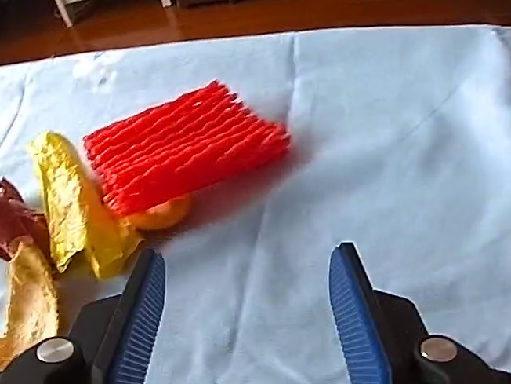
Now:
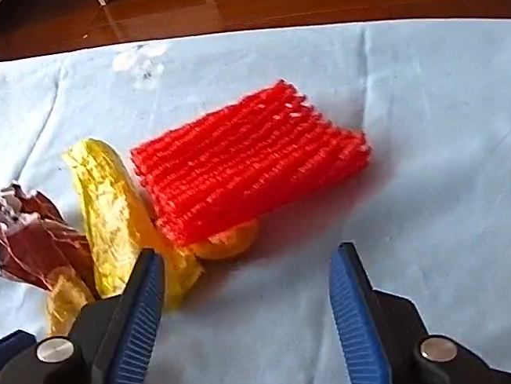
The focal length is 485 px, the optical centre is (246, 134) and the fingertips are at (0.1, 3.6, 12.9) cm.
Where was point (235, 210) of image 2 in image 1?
[169, 185]
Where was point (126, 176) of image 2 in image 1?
[80, 161]
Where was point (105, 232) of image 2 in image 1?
[60, 207]
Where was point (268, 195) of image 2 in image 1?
[198, 174]
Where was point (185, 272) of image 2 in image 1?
[127, 241]
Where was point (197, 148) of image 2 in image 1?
[139, 135]
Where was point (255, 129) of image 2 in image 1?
[190, 120]
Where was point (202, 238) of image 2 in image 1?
[141, 210]
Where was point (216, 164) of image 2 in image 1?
[154, 147]
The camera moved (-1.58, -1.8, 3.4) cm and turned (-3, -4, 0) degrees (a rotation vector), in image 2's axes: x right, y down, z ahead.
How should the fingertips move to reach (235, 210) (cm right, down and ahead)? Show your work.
Same point in image 1: (169, 185)
Lens distortion: small
Corrected for the turn = (169, 185) rotated by (3, 4, 0) degrees = (204, 159)
Parallax in y = 159 - 210 = -51 px
Pixels from centre = 159 - 134 = 25 px
Depth = (focal length * move down - pixels from centre * move ahead) / parallax = (485 * (-1.8) - 25 * 3.4) / (-51) = (-873 - 85) / (-51) = -958 / (-51) = 18.8 cm
Right of the camera = (x - centre x) * depth / focal length = (235 - 246) * 18.8 / 485 = -0.4 cm
Down from the camera = (y - centre y) * depth / focal length = (210 - 134) * 18.8 / 485 = 2.9 cm
Offset = (right, down, depth) - fingertips = (-0.4, 2.9, 18.8) - (0.1, 3.6, 12.9) = (-0.5, -0.7, 5.9) cm
Between the fingers? no
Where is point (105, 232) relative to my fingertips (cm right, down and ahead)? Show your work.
Same point in image 1: (60, 207)
Lens distortion: significant, but it mostly cancels in the depth
Corrected for the turn = (60, 207) rotated by (3, 4, 0) degrees = (99, 180)
Parallax in y = 180 - 232 = -52 px
Pixels from centre = 180 - 134 = 46 px
Depth = (focal length * move down - pixels from centre * move ahead) / parallax = (485 * (-1.8) - 46 * 3.4) / (-52) = (-873 - 156.4) / (-52) = -1029.4 / (-52) = 19.8 cm
Right of the camera ≈ -6.0 cm
Down from the camera ≈ 4.2 cm
Offset = (right, down, depth) - fingertips = (-6.0, 4.2, 19.8) - (0.1, 3.6, 12.9) = (-6.1, 0.6, 6.9) cm
Between the fingers? no
